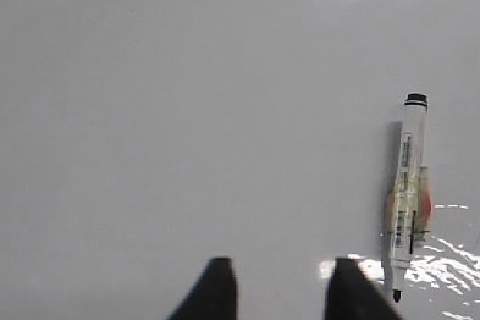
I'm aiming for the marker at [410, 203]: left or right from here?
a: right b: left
a
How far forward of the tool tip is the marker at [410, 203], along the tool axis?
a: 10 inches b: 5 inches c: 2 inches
a
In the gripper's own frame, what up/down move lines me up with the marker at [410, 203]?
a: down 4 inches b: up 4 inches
a
